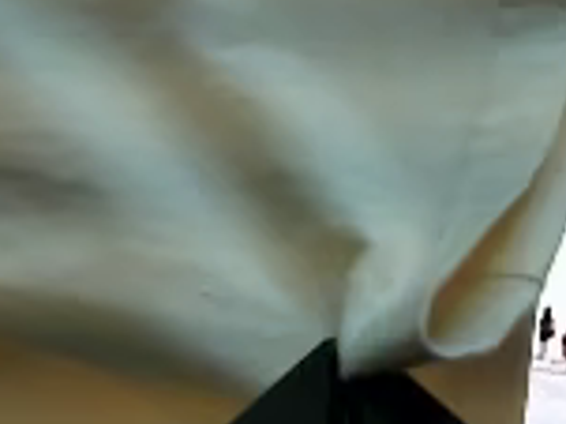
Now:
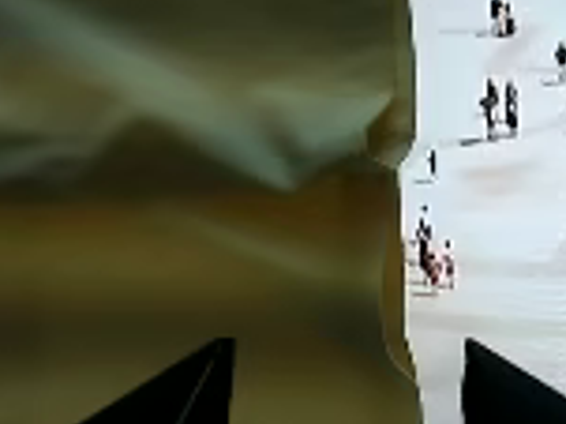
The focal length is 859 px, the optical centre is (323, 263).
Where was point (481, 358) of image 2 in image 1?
on the gripper
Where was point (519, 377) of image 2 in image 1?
on the gripper
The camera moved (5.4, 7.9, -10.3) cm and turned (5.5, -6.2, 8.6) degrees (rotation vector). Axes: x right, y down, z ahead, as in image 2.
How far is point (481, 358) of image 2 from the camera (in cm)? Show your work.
Match in image 1: it moves with the camera, so can't triangulate
Depth by eye ~ 15.6 cm
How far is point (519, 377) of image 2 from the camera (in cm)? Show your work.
Match in image 1: it moves with the camera, so can't triangulate
Depth by eye ~ 14.6 cm
